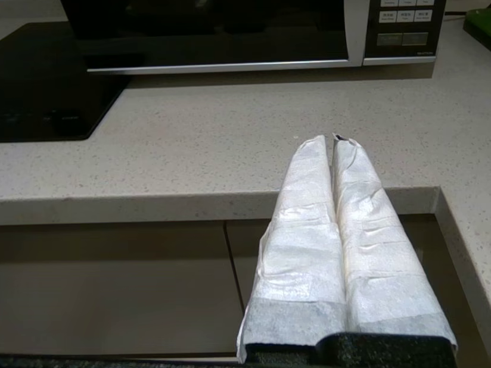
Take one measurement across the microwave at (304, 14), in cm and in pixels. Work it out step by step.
Actual size ≈ 48.0 cm
Opposite edges: (67, 14), (442, 14)
Size in the image = 442 - 67 = 375 px
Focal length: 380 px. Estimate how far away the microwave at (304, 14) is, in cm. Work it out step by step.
Depth = focal length * actual size / size in the image = 380 * 48.0 / 375 = 48.6 cm
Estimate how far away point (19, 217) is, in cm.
39.8
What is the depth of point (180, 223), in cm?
42.5
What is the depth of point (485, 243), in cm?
32.0
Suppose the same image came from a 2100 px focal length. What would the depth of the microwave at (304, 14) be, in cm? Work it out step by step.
Depth = focal length * actual size / size in the image = 2100 * 48.0 / 375 = 268.8 cm
